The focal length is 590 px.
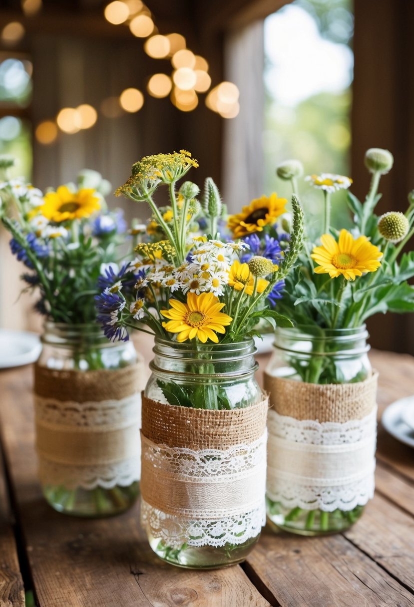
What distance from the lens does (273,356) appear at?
0.69m

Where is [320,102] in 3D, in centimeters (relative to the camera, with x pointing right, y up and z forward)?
(116, 206, 608)

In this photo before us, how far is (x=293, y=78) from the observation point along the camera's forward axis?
5.64m

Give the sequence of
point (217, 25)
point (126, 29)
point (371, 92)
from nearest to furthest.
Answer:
point (371, 92), point (217, 25), point (126, 29)

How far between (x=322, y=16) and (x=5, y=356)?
18.4 feet

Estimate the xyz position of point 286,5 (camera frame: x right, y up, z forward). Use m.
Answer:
(0.32, 1.21, 2.40)

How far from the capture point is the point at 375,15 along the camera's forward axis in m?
1.70

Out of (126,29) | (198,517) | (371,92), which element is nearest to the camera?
(198,517)

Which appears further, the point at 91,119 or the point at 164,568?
the point at 91,119

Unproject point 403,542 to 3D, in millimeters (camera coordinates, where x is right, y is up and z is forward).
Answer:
(213, -259, 644)

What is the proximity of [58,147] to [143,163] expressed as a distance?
11.4ft

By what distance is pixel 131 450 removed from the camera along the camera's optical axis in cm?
72

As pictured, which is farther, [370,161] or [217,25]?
[217,25]

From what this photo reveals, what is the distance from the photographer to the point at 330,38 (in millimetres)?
5855

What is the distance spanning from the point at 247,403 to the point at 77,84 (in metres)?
3.66

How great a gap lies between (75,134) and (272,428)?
11.5 ft

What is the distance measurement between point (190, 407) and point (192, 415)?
2 centimetres

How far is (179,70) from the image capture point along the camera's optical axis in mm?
3402

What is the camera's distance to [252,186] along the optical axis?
115 inches

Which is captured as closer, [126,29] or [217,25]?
[217,25]

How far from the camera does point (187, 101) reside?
347 cm

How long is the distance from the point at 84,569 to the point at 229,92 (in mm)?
2680

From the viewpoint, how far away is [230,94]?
9.59ft
